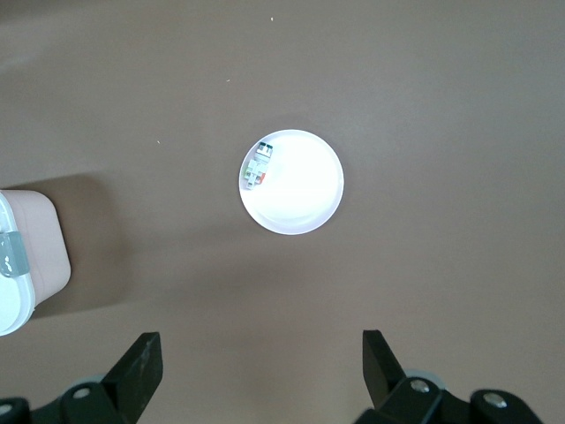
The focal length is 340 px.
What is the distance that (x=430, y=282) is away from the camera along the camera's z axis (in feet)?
2.07

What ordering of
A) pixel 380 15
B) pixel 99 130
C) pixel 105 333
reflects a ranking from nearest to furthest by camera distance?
1. pixel 380 15
2. pixel 99 130
3. pixel 105 333

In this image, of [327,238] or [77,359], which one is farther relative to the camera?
[77,359]

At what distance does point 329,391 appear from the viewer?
663 millimetres

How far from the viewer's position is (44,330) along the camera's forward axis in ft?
2.20

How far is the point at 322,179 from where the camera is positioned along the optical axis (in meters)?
0.61

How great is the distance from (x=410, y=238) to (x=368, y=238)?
2.97 inches

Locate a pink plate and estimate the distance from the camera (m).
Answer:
(304, 195), 0.615 m

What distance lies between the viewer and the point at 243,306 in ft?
2.13

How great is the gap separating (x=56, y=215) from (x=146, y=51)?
0.35 metres

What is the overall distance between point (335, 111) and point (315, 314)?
375 mm

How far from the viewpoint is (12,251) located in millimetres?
490

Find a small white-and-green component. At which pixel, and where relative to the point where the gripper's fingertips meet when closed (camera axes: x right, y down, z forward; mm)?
[259,164], offset (-33, -143, 419)

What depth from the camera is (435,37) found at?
0.58 metres

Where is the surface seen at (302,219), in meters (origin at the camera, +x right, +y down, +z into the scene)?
(0.032, 0.011, 0.621)

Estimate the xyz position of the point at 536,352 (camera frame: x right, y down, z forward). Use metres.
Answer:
(0.474, 0.261, 0.638)

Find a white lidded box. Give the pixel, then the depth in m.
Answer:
(26, 255), 0.504 m

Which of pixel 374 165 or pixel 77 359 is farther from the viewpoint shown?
pixel 77 359

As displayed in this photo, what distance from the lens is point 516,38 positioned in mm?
574

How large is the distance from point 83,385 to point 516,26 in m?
0.75
